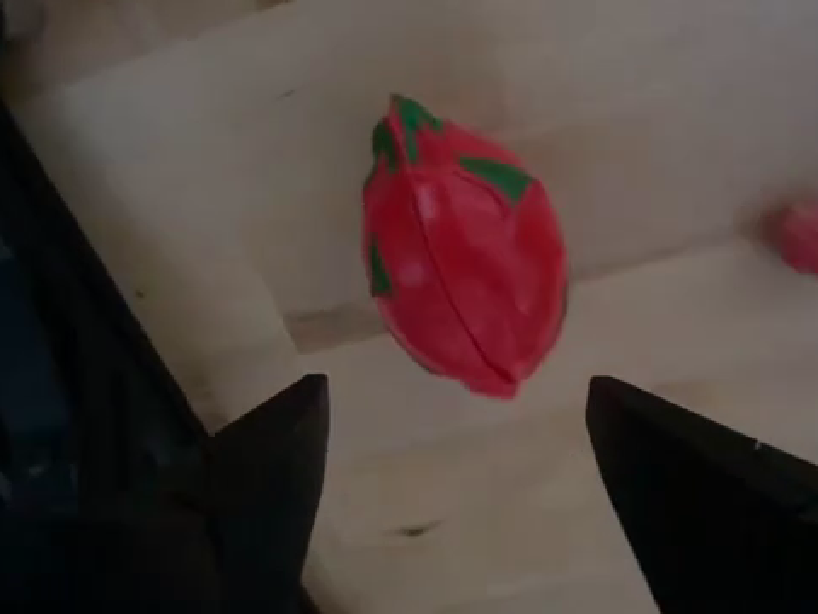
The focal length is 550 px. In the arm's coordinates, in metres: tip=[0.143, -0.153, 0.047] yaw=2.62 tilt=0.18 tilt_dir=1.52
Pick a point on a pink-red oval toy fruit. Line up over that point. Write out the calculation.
Pink-red oval toy fruit: pixel (464, 248)
Spot straight below the gripper: (451, 371)
Gap right in the image ~ 0.001 m
Gap up in the image ~ 0.028 m
Image right, in the arm's axes = (cos(yaw), sin(yaw)) = (cos(2.62), sin(2.62)) = (-0.867, 0.498)
Image up, in the arm's axes = (-sin(yaw), cos(yaw)) = (-0.498, -0.867)
Move = gap right * image right + gap up * image up = 0.001 * (-0.867, 0.498) + 0.028 * (-0.498, -0.867) = (-0.015, -0.024) m
Target = tip + move = (0.143, -0.153) + (-0.015, -0.024) = (0.128, -0.177) m
Distance to move = sqrt((-0.015)**2 + (-0.024)**2) = 0.028 m
Already lined up (within 0.02 m)? 0.028 >= 0.02, so no
